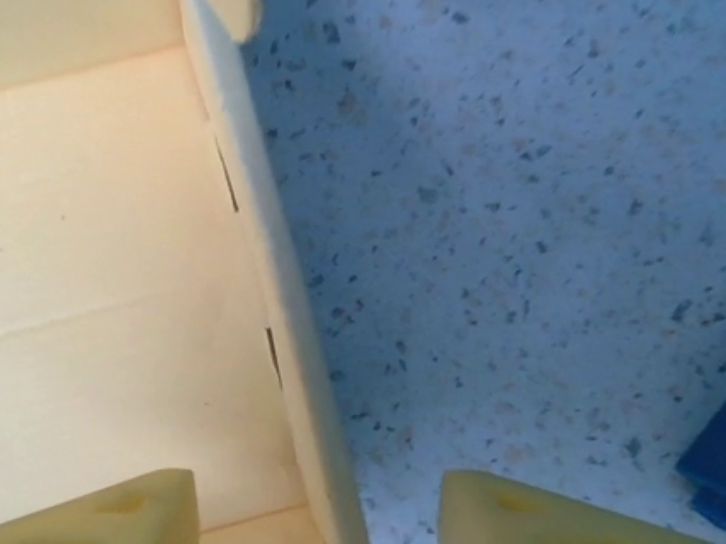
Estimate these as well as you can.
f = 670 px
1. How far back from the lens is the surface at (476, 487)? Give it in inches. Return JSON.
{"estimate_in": 3}
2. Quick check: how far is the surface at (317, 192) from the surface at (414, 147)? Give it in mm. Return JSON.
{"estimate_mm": 23}
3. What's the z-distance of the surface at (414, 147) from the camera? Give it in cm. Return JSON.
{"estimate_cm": 14}
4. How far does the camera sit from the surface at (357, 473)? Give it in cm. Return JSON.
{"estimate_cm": 14}
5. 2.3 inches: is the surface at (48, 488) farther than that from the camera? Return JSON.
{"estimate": true}
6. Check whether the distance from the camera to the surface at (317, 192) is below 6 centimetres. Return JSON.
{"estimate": false}
